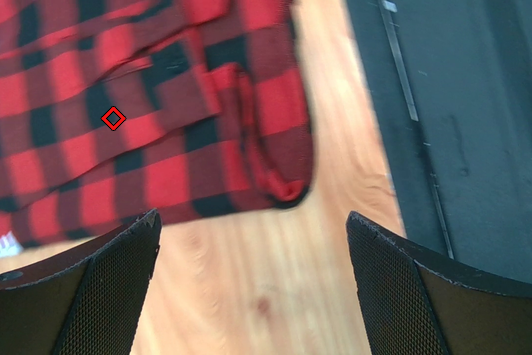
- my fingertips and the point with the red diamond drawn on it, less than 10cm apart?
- no
